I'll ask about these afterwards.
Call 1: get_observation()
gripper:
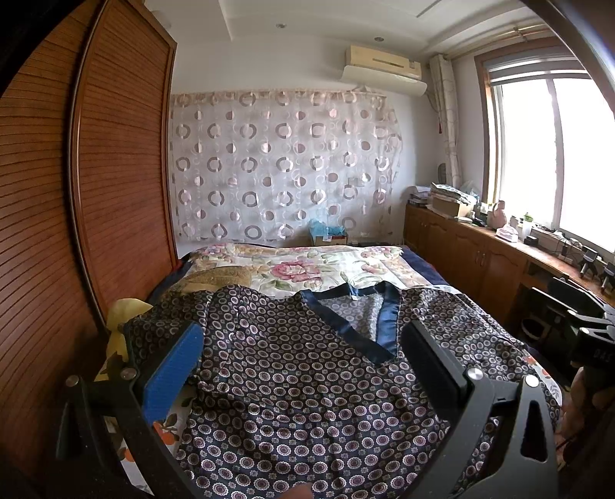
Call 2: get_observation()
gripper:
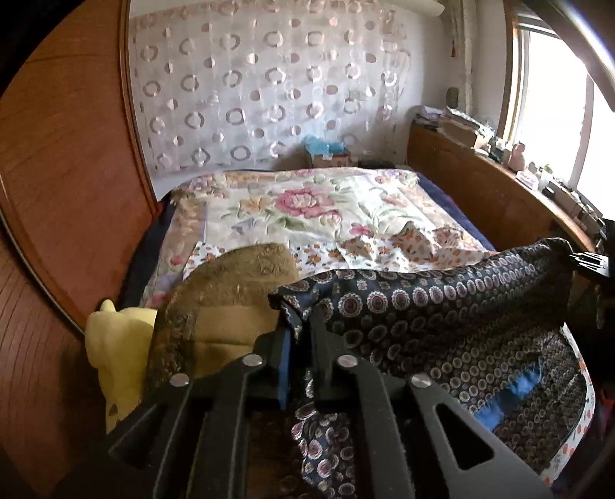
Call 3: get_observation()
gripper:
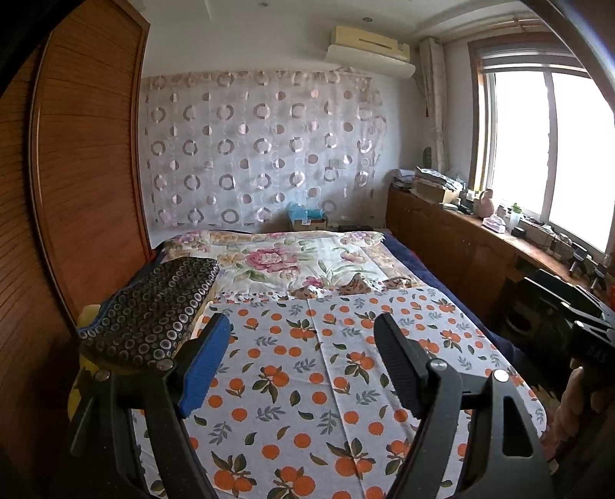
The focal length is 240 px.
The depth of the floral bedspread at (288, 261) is one hundred seventeen centimetres.
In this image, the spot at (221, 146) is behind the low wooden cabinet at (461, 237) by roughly thirty-six centimetres.
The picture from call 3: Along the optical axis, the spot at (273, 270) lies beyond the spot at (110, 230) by thirty-seven centimetres.
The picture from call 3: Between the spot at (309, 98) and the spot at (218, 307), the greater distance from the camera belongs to the spot at (309, 98).
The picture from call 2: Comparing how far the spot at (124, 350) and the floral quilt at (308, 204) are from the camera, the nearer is the spot at (124, 350).
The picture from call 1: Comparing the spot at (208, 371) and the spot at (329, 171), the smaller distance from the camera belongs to the spot at (208, 371).
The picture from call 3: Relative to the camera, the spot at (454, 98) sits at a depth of one hundred forty-two centimetres.
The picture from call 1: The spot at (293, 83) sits one hundred sixty-eight centimetres from the camera.
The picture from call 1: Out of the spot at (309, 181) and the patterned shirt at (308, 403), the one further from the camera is the spot at (309, 181).
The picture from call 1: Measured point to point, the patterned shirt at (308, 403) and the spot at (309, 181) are one hundred ninety-seven centimetres apart.
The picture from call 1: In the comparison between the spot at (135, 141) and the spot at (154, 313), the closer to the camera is the spot at (154, 313).
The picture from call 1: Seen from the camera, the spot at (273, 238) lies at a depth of two hundred sixteen centimetres.
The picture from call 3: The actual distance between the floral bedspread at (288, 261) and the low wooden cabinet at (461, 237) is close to one hundred eighteen centimetres.
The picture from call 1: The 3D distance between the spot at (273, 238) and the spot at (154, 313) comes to one hundred eighty-two centimetres.
